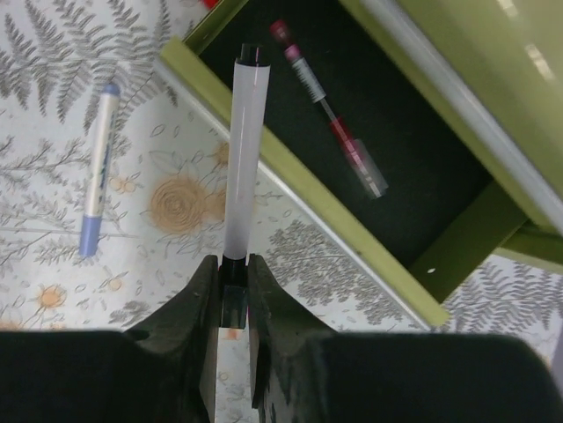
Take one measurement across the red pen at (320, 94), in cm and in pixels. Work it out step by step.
True span ≈ 14.2 cm
Edge pixels: (276, 22), (381, 195)
Apparent span = √((381 − 276)² + (195 − 22)²) = 202 px
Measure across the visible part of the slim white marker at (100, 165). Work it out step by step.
True span ≈ 12.5 cm
Edge pixels: (88, 256), (111, 83)
Apparent span = √((111 − 88)² + (256 − 83)²) = 175 px
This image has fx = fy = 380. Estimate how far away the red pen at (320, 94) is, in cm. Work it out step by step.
Distance from the camera = focal length × true span / apparent span = 380 × 14.2 / 202 = 26.7 cm
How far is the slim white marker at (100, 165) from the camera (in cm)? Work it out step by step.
Distance from the camera = focal length × true span / apparent span = 380 × 12.5 / 175 = 27.1 cm
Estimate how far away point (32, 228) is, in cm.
27.7
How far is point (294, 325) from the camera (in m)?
0.079
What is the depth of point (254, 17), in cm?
25.5
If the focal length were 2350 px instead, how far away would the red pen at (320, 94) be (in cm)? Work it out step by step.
Distance from the camera = focal length × true span / apparent span = 2350 × 14.2 / 202 = 165.2 cm
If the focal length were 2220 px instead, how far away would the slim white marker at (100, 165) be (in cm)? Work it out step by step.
Distance from the camera = focal length × true span / apparent span = 2220 × 12.5 / 175 = 158.6 cm
